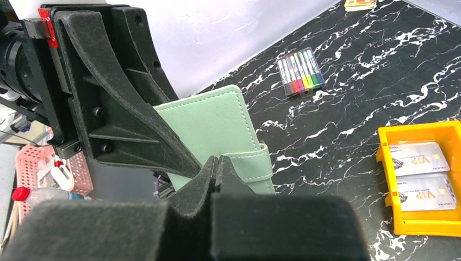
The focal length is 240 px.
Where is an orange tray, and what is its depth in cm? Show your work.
Position in the image: (434, 222)
Endpoints: (418, 124), (418, 234)
Apparent size = 234 - 124 = 110 px
Actual size ≈ 18.5 cm
Distance from the camera = focal length × actual size / apparent size = 240 × 18.5 / 110 = 40.4 cm
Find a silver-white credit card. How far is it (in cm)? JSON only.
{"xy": [418, 157], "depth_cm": 43.7}
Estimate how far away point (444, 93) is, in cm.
49.3
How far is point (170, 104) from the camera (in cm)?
15.0
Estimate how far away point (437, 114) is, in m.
0.48
